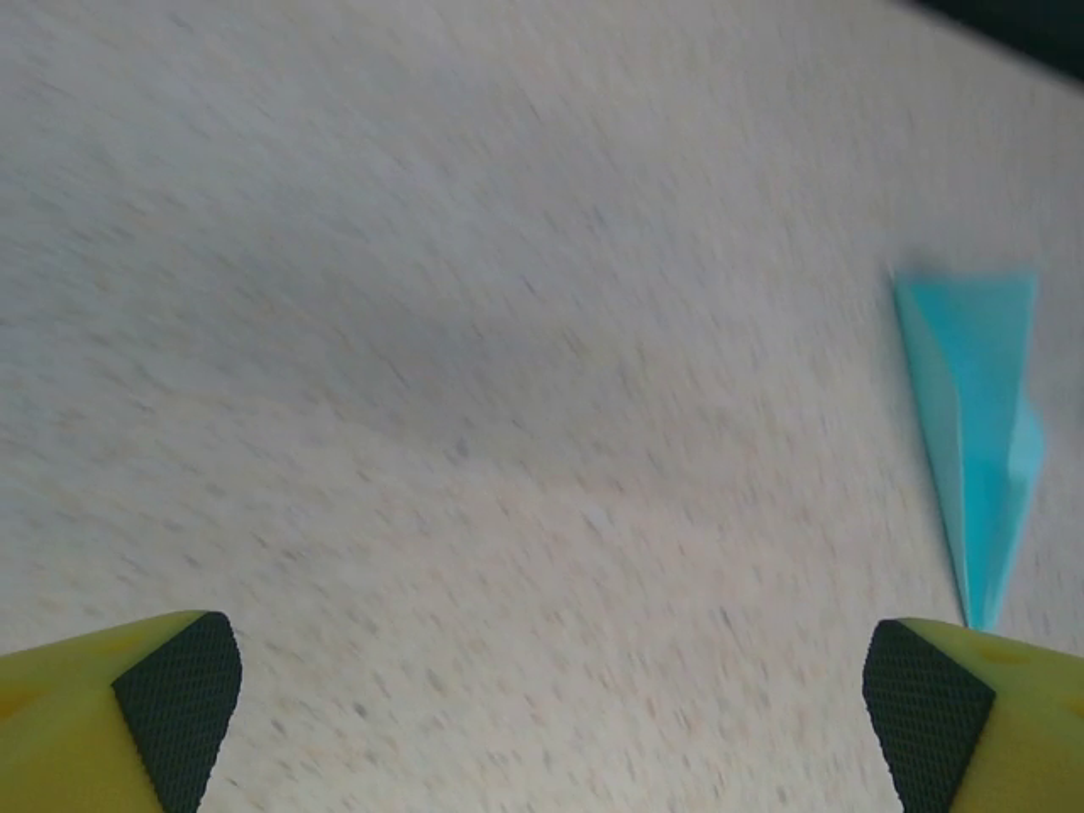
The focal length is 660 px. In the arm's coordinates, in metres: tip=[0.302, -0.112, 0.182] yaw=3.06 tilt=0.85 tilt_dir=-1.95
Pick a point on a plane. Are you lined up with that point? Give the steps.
Plane: pixel (979, 424)
Where the gripper would land if lowered straight down: (407, 635)
Error right in the picture ~ 0.270 m
Error up in the picture ~ 0.101 m
Picture right, in the arm's axes = (cos(yaw), sin(yaw)) = (cos(3.06), sin(3.06)) = (-0.997, 0.082)
Picture up, in the arm's axes = (-sin(yaw), cos(yaw)) = (-0.082, -0.997)
Move = error right * picture right + error up * picture up = 0.270 * (-0.997, 0.082) + 0.101 * (-0.082, -0.997) = (-0.277, -0.079) m
Target = tip + move = (0.302, -0.112) + (-0.277, -0.079) = (0.025, -0.191) m
Length of the move = sqrt((-0.277)**2 + (-0.079)**2) = 0.288 m
Lined up (within 0.02 m)? 0.288 >= 0.02, so no
